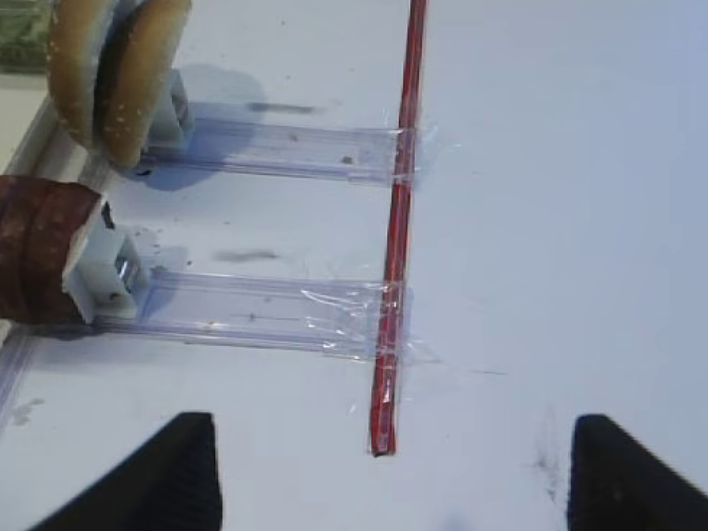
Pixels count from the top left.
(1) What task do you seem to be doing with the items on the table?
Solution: Possibly handling or sorting toy food
(2) Work out how far the red strip at (405,193) is from the camera's viewpoint. Measure in cm. Round it.
Solution: Approximately 38 centimetres.
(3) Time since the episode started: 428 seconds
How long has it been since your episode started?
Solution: It has been 428 seconds since the episode started.
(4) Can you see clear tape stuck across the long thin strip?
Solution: Yes
(5) From this vantage point, how far off is the point at (687,499), in cm? Round it.
Solution: About 9 centimetres.
(6) Could you estimate how far the point at (389,359) is from the camera, in cm? Round it.
Solution: The camera is 32 centimetres from the point at (389,359).
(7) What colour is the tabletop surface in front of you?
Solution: White
(8) How far away from the viewer does the point at (178,259) sit, in cm? Round it.
Solution: About 36 centimetres from the camera.
